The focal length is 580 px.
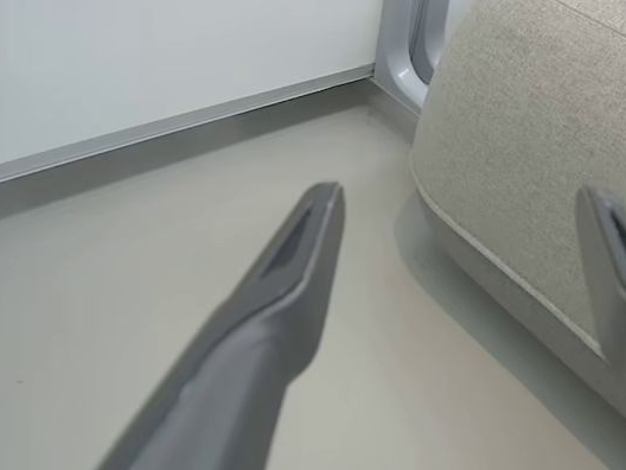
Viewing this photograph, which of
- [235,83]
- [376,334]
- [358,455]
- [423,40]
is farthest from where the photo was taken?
[423,40]

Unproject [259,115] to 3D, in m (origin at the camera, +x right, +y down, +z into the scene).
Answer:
(-0.066, -0.155, 0.758)

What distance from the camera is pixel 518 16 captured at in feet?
1.246

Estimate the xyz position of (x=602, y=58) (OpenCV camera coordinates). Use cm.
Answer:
(18.7, -11.4, 33.6)

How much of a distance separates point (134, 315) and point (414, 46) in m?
0.467

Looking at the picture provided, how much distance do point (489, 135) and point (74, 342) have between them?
0.379 meters

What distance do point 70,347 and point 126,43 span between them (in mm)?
263

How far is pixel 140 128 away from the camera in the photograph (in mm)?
615

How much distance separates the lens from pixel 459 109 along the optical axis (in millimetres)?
434

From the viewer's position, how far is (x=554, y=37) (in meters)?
0.359

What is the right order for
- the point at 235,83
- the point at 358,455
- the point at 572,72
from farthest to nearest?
the point at 235,83 > the point at 358,455 > the point at 572,72

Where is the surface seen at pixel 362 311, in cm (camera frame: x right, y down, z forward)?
(4.9, 7.2, 56.3)

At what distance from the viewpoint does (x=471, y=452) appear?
18.56 inches

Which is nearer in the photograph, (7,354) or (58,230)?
(7,354)

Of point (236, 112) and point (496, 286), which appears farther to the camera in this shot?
point (236, 112)

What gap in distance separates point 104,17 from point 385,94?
1.346 feet

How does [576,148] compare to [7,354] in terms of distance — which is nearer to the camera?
[576,148]

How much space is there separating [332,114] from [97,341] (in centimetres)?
40.1

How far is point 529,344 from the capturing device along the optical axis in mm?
541

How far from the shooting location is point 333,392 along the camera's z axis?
0.508 m

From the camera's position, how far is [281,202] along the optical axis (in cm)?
65.5

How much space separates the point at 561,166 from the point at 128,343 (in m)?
0.383

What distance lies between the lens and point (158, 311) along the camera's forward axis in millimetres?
555
